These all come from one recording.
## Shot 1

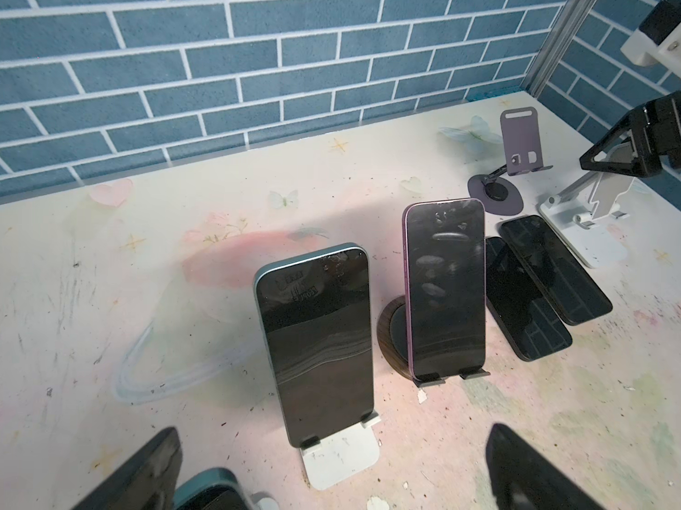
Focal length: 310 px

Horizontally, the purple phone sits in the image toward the right.
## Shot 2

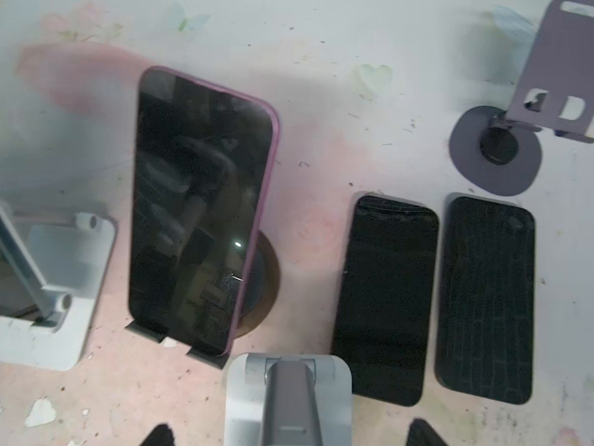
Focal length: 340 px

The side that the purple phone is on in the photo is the left.
